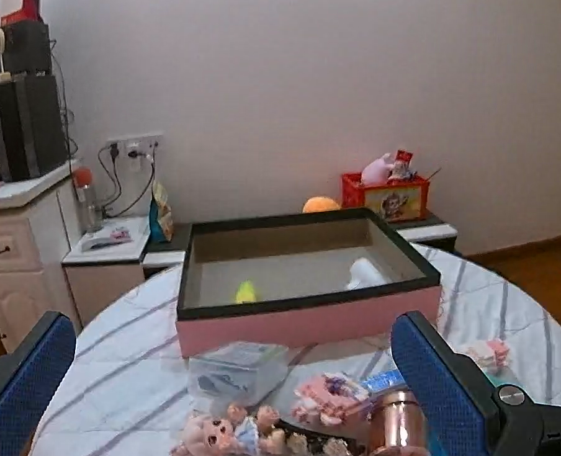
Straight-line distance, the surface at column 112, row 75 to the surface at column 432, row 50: 139cm.
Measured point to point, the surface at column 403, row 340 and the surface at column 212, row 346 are 29cm apart.
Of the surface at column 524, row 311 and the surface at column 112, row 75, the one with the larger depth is the surface at column 112, row 75.
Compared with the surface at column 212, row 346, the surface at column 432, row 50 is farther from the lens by 113cm.
